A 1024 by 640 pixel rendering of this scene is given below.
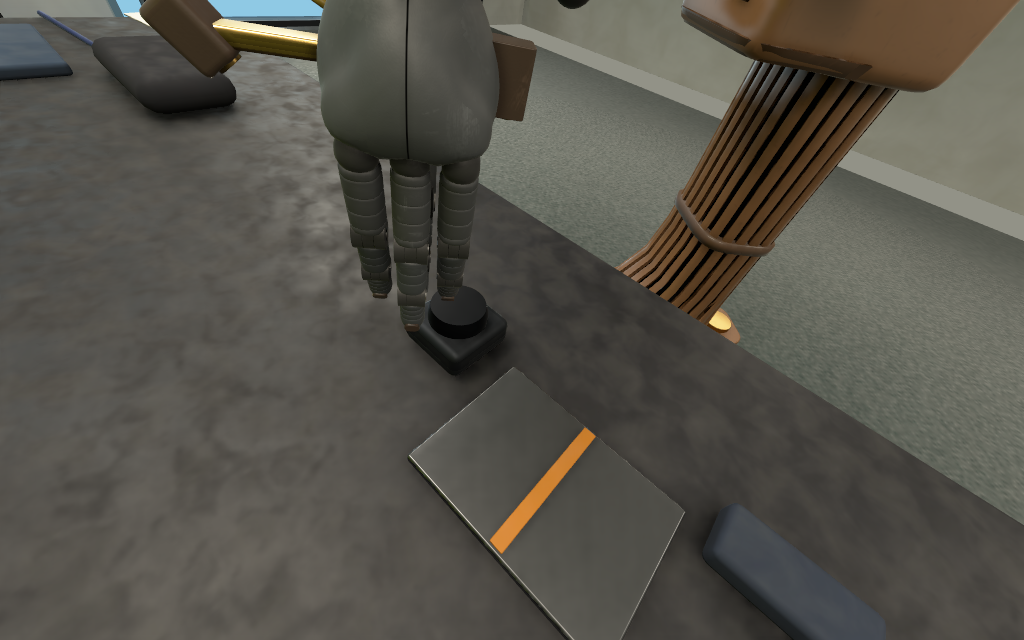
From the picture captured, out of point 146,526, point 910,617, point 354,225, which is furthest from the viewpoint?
point 910,617

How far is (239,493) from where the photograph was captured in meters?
0.305

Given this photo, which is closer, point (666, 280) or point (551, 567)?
point (551, 567)

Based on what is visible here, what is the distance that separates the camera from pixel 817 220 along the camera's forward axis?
2.566 m

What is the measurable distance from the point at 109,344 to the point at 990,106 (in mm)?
5631

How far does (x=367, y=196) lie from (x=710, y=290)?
40.30 inches

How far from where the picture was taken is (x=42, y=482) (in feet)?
0.948

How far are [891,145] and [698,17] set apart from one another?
466.8cm

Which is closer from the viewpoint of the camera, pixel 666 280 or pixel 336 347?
pixel 336 347

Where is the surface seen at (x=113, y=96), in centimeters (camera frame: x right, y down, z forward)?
(-76.9, -43.2, 70.8)

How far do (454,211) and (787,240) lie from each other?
9.145ft

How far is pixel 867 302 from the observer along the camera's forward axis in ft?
6.485

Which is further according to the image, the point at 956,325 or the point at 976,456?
the point at 956,325

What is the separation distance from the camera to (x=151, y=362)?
1.206ft

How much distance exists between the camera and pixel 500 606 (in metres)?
0.282

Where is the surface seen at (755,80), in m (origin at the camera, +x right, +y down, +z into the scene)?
(0.509, -0.501, 0.767)

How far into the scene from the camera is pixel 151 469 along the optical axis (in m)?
0.306

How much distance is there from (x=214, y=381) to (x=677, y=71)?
5.703 metres

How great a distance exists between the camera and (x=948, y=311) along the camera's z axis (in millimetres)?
2044

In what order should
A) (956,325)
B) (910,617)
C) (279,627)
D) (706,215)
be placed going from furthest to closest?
(956,325) > (706,215) > (910,617) > (279,627)

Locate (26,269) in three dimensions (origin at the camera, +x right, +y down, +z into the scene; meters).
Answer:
(-0.552, -0.057, 0.417)

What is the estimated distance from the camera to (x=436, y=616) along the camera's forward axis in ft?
0.894

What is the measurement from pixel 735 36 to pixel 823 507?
681mm
